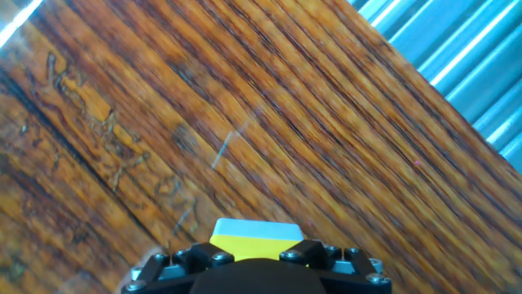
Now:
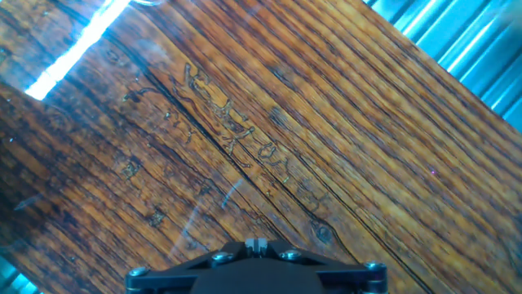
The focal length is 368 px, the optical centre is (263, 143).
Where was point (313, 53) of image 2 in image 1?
[238, 47]
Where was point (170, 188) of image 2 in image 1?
[31, 231]
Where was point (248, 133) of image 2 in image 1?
[141, 160]
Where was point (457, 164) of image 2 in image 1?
[431, 217]
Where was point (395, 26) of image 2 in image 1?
[360, 12]
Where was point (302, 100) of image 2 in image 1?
[219, 117]
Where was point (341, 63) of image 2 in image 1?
[278, 64]
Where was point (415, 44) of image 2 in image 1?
[388, 41]
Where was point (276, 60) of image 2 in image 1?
[182, 55]
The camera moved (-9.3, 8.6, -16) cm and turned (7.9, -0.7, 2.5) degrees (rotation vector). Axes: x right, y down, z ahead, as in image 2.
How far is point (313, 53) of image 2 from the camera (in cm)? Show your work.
Match in image 1: (238, 47)
Lens distortion: small
Without the rotation = (238, 47) rotated by (-7.9, 0.7, -2.5) degrees = (240, 101)
Parallax in x = 240 - 313 = -73 px
Pixels from centre = 240 - 263 = -23 px
Depth = (focal length * move right - pixels from centre * move ahead) / parallax = (368 * (-9.3) - (-23) * (-16)) / (-73) = (-3422.4 - 368) / (-73) = -3790.4 / (-73) = 51.9 cm
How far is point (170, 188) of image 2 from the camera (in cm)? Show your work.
Match in image 1: (31, 231)
Lens distortion: small
Without the rotation = (31, 231) rotated by (-7.9, 0.7, -2.5) degrees = (32, 296)
Parallax in x = 32 - 170 = -138 px
Pixels from centre = 32 - 263 = -231 px
Depth = (focal length * move right - pixels from centre * move ahead) / parallax = (368 * (-9.3) - (-231) * (-16)) / (-138) = (-3422.4 - 3696) / (-138) = -7118.4 / (-138) = 51.6 cm
